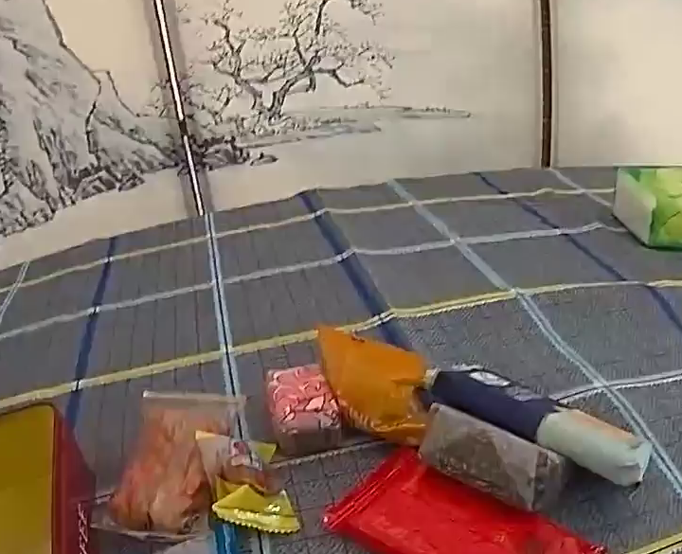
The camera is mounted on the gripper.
What is the true 3D distance from the spot at (397, 407) to the spot at (458, 98)? [centimeters]
=> The estimated distance from the spot at (458, 98) to the spot at (397, 407) is 60.3cm.
Seen from the camera, which is farther off, the spot at (107, 350) or the spot at (458, 98)?
=> Of the spot at (107, 350) and the spot at (458, 98), the camera is farther from the spot at (458, 98).
The spot at (585, 439): less than 10cm from camera?
=> No.
Does the spot at (345, 311) lie beyond 60cm of the camera?
=> No.
In this photo, does the spot at (397, 407) lie less than 10cm from the point the shot was taken from?
=> No.
